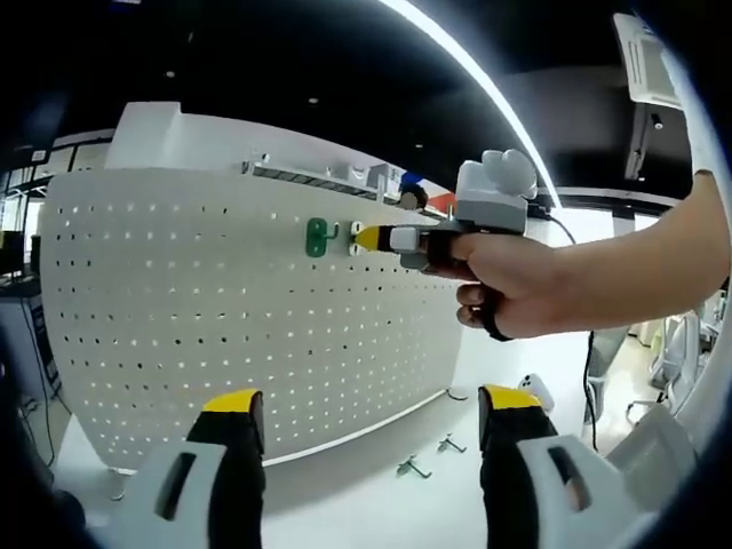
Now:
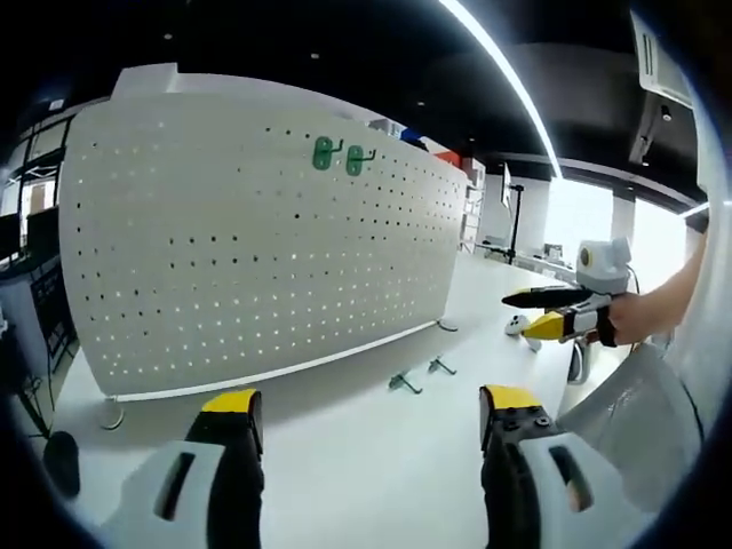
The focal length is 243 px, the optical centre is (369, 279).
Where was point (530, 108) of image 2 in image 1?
[524, 138]
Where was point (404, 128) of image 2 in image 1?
[404, 172]
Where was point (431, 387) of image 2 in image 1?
[440, 468]
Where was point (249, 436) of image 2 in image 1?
on the gripper
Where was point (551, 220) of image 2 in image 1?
hidden
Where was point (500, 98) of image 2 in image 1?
[496, 134]
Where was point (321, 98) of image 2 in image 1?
[321, 144]
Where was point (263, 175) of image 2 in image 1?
[250, 270]
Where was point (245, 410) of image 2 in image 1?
on the gripper
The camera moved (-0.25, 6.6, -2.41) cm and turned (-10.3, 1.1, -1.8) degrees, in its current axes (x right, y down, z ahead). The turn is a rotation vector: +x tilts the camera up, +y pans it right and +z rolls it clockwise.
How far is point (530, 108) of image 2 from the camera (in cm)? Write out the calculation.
In image 1: (524, 138)
Lens distortion: too large to triangulate
Depth ≈ 178.4 cm
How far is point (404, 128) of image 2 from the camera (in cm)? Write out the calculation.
In image 1: (404, 172)
Lens distortion: too large to triangulate
Depth ≈ 326.1 cm
